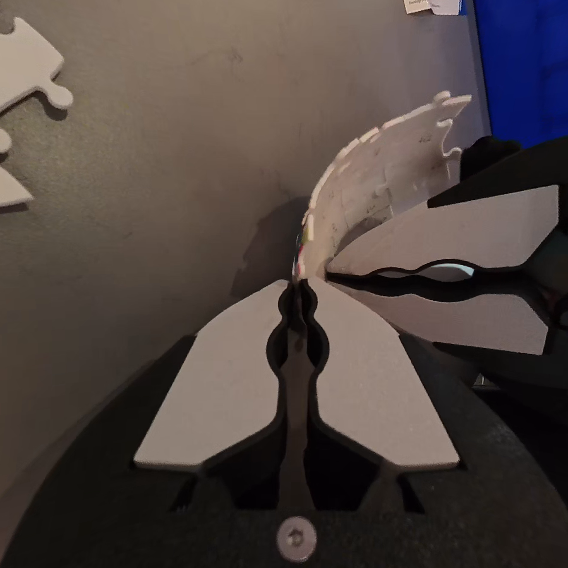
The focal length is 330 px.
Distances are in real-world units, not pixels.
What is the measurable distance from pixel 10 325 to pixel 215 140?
0.295 ft

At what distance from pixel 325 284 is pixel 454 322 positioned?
0.195 feet

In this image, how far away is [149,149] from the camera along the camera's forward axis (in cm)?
11.5

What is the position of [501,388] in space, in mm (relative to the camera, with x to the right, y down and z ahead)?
(197, 95, 284)

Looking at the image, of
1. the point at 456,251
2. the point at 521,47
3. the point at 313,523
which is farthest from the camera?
the point at 521,47

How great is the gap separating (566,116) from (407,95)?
0.690 feet

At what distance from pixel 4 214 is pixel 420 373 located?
0.364 feet

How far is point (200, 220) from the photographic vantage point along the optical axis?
0.12 metres

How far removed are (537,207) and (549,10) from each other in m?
0.34

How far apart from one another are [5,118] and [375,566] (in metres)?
0.12

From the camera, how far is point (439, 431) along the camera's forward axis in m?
0.07

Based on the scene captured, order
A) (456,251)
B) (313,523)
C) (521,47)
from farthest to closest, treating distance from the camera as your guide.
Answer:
(521,47), (456,251), (313,523)

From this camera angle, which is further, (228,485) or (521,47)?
(521,47)

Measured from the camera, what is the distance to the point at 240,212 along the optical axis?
0.451 ft

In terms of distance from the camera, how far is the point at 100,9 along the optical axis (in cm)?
10.9

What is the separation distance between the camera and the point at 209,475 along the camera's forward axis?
6.0cm

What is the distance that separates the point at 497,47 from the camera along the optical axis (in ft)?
1.15

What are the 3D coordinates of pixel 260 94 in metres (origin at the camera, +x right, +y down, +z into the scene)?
(-0.009, -0.080, 0.149)

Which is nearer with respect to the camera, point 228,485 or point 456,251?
point 228,485

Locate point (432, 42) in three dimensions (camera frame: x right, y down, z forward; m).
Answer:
(0.121, -0.193, 0.278)

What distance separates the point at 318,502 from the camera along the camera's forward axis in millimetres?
154

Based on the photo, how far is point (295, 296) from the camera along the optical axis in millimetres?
131
